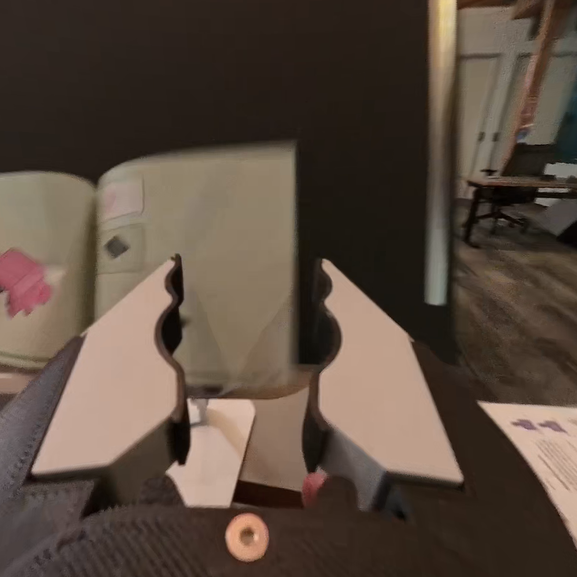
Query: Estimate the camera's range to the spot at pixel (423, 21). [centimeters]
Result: Roughly 21.5 cm.
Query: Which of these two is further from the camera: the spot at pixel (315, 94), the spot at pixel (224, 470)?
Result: The spot at pixel (224, 470).
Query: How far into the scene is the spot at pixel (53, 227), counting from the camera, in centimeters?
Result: Roughly 18.8 cm.
